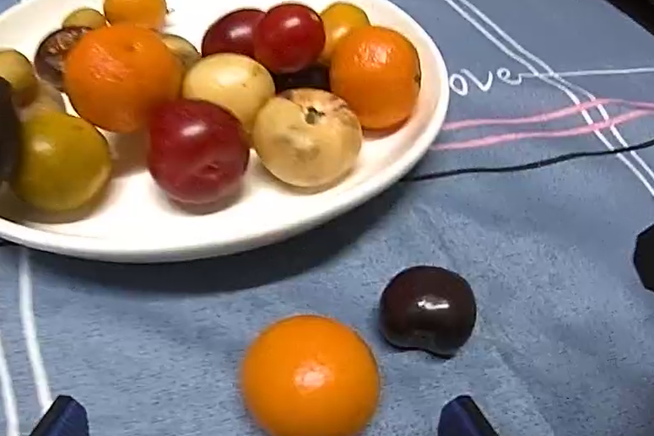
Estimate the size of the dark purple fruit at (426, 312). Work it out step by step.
Physical size ≈ 2.8 cm
Opposite edges: (418, 351), (437, 266)
Size in the image = √((437 − 418)² + (351 − 266)²) = 87 px
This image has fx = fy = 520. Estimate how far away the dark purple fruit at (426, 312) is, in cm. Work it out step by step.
Depth = focal length × physical size / size in the image = 520 × 2.8 / 87 = 16.7 cm
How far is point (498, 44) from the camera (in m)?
0.30
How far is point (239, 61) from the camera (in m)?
0.20
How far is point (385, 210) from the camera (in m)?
0.20
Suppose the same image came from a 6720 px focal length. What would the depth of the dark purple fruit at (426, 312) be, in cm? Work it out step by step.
Depth = focal length × physical size / size in the image = 6720 × 2.8 / 87 = 216.3 cm
